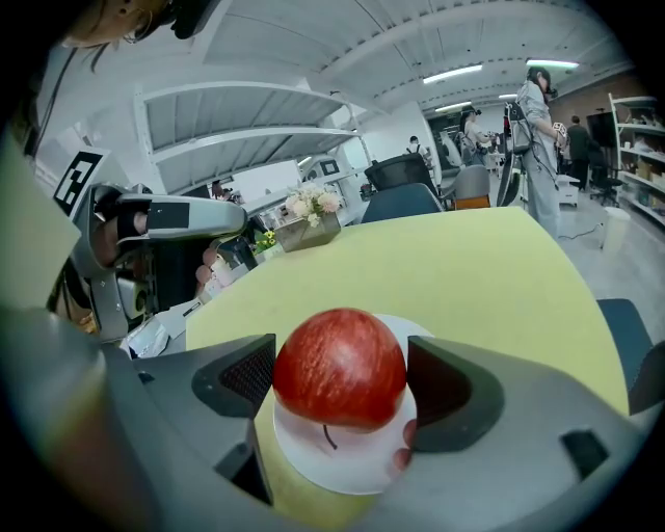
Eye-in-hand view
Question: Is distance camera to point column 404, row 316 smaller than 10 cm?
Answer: no

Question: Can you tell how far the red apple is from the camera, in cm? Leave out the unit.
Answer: 6.0

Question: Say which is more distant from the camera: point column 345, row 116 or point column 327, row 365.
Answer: point column 345, row 116

